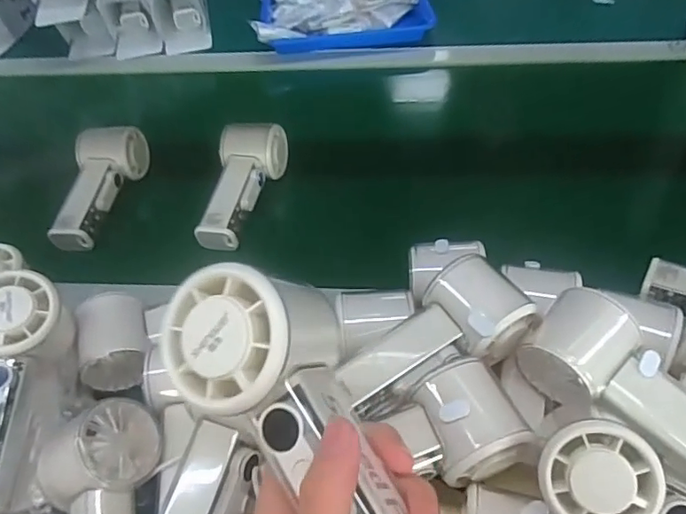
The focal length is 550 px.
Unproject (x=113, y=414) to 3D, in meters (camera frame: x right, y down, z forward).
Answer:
(-0.145, 0.099, 0.349)

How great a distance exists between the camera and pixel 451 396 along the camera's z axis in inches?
12.73

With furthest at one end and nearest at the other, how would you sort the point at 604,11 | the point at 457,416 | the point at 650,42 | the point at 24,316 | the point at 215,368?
the point at 604,11, the point at 650,42, the point at 24,316, the point at 457,416, the point at 215,368

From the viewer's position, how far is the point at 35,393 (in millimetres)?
375

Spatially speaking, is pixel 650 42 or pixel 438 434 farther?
pixel 650 42

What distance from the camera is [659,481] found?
268 mm

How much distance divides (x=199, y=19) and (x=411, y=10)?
0.327m

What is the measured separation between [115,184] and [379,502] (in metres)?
0.490

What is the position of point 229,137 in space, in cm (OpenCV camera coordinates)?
(-12.0, -12.5, 58.2)

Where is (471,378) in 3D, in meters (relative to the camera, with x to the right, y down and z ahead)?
(0.076, 0.073, 0.331)

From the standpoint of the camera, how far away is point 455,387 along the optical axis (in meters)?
0.325

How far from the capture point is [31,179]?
1.324 m

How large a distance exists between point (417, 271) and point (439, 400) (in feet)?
0.406

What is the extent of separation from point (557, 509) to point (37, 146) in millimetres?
1385

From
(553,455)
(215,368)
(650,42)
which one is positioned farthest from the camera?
(650,42)

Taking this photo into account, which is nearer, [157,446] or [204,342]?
[204,342]

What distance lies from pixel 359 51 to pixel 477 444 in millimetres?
659

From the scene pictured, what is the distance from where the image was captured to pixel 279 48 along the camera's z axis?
799mm

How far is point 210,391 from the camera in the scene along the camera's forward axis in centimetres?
21.2

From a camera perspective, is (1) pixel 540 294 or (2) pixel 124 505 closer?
(2) pixel 124 505

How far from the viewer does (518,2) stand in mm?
924

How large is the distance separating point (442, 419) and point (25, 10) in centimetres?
93.6

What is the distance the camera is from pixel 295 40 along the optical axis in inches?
31.44
